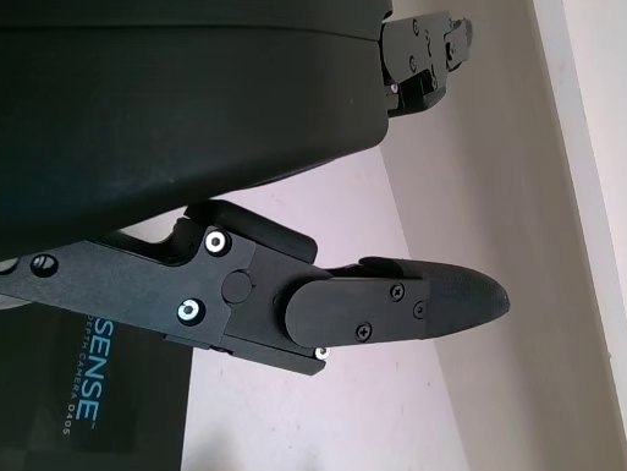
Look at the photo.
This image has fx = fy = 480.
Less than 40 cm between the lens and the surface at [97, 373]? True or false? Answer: true
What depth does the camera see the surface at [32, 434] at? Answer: 14.8 cm
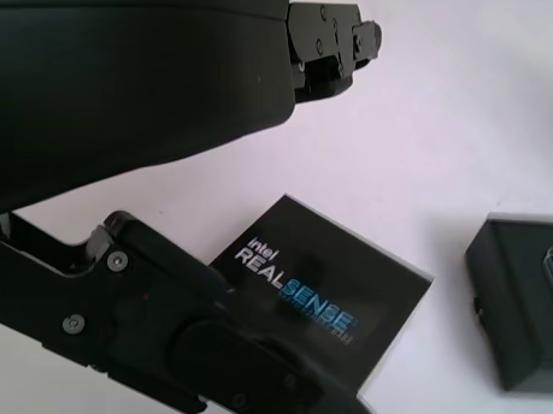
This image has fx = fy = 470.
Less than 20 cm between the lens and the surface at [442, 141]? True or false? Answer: false
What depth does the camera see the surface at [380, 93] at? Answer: 33.8 cm
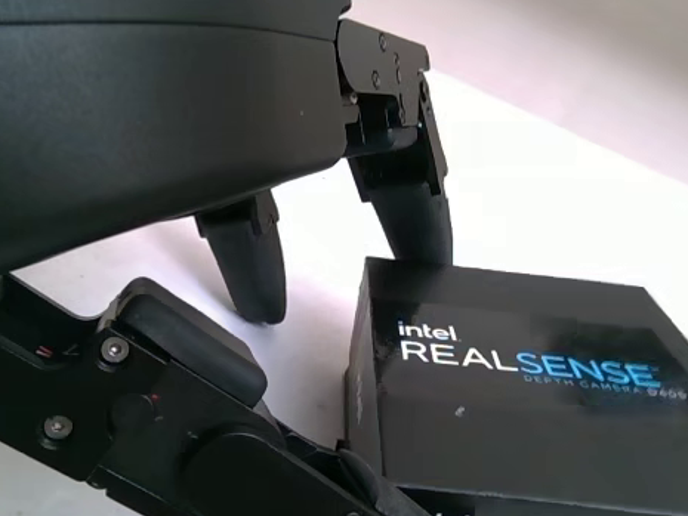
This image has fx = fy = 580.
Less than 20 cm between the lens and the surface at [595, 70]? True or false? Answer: false
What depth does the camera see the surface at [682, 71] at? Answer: 52.2 cm
